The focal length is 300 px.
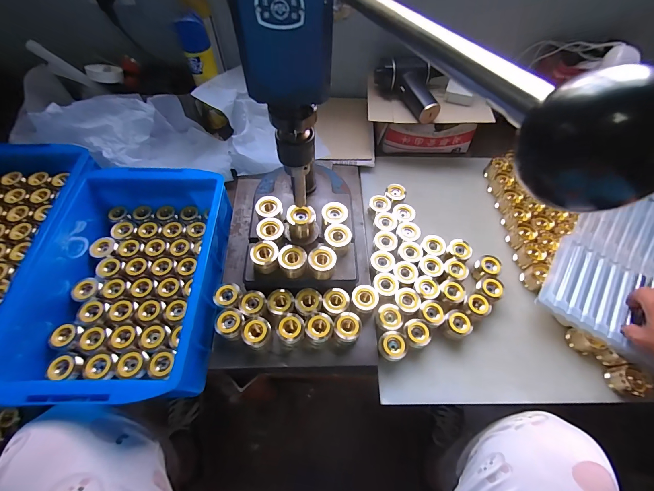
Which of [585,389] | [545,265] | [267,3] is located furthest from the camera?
[545,265]

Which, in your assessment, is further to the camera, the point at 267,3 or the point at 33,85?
the point at 33,85

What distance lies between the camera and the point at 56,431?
0.32 m

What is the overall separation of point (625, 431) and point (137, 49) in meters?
1.36

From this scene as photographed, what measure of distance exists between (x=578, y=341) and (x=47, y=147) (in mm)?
960

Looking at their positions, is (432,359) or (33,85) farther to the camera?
(33,85)

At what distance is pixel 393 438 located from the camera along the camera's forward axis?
79.0cm

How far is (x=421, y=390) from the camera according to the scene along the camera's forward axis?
45.0 cm

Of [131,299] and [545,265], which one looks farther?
[545,265]

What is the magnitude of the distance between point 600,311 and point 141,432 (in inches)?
27.27

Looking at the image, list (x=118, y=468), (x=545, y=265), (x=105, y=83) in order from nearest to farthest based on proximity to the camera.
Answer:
(x=118, y=468) < (x=545, y=265) < (x=105, y=83)

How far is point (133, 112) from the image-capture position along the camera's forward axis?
0.59m

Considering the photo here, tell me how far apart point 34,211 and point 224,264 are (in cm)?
32.5

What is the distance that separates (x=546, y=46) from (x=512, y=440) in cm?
72.2

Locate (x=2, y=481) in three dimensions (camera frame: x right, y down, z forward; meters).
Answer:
(-0.323, 0.235, 0.301)

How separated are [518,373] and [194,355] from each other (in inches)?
19.11

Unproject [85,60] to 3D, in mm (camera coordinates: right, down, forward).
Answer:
(-648, -497, 813)

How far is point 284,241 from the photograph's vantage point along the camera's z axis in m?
0.47

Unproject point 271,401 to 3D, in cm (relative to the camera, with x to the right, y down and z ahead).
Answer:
(-14.5, 40.9, 79.3)

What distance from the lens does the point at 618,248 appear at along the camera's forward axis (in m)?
0.52

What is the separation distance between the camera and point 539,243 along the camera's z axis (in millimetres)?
550

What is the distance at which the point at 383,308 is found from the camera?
474 mm

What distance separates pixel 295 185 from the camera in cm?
37.1
